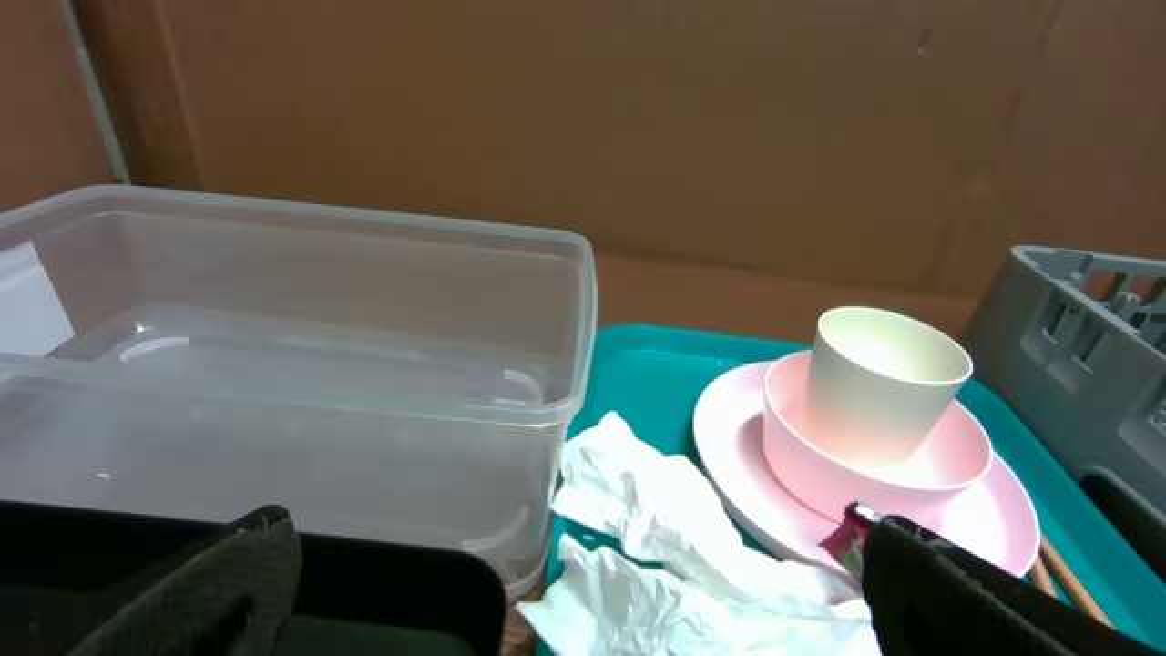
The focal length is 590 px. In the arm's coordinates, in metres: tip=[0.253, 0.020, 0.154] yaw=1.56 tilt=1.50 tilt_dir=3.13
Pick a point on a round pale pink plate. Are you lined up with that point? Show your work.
Round pale pink plate: pixel (986, 520)
Going straight down, the gripper lands: below the picture
Offset right in the picture ≈ 0.238 m
Offset up in the picture ≈ 0.162 m
Picture right, in the arm's axes = (cos(yaw), sin(yaw)) = (cos(1.56), sin(1.56)) = (0.011, 1.000)
Picture up, in the arm's axes = (-sin(yaw), cos(yaw)) = (-1.000, 0.011)
Move = offset right × picture right + offset up × picture up = 0.238 × (0.011, 1.000) + 0.162 × (-1.000, 0.011) = (-0.159, 0.240) m
New position = tip + move = (0.253, 0.020) + (-0.159, 0.240) = (0.094, 0.260) m
Length of the move = √((-0.159)² + 0.240²) = 0.288 m
Lined up (within 0.02 m)? 0.288 ≥ 0.02, so no
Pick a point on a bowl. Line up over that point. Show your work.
Bowl: pixel (908, 491)
Going straight down, the gripper lands: below the picture
Offset right in the picture ≈ 0.166 m
Offset up in the picture ≈ 0.137 m
Picture right, in the arm's axes = (cos(yaw), sin(yaw)) = (cos(1.56), sin(1.56)) = (0.011, 1.000)
Picture up, in the arm's axes = (-sin(yaw), cos(yaw)) = (-1.000, 0.011)
Move = offset right × picture right + offset up × picture up = 0.166 × (0.011, 1.000) + 0.137 × (-1.000, 0.011) = (-0.135, 0.168) m
New position = tip + move = (0.253, 0.020) + (-0.135, 0.168) = (0.118, 0.188) m
Length of the move = √((-0.135)² + 0.168²) = 0.216 m
Lined up to begin with (within 0.02 m)? 0.216 ≥ 0.02, so no
